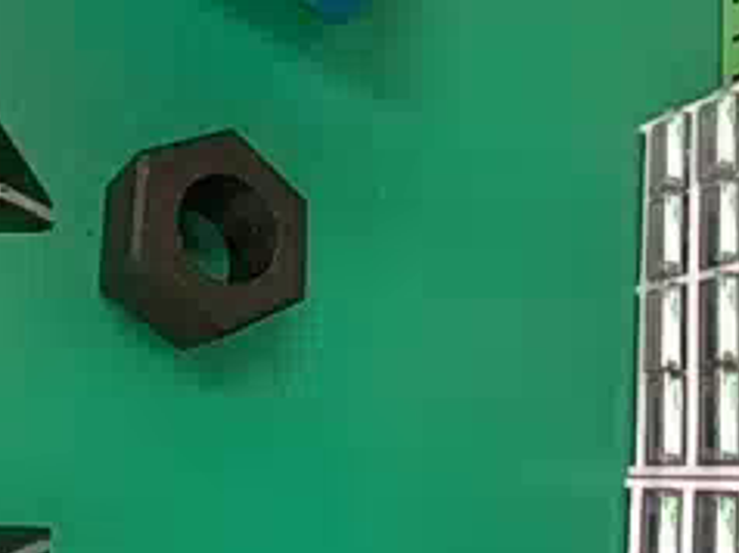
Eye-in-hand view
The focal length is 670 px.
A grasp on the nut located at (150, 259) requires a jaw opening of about 9.2 cm.
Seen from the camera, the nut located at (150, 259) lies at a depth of 27.9 cm.
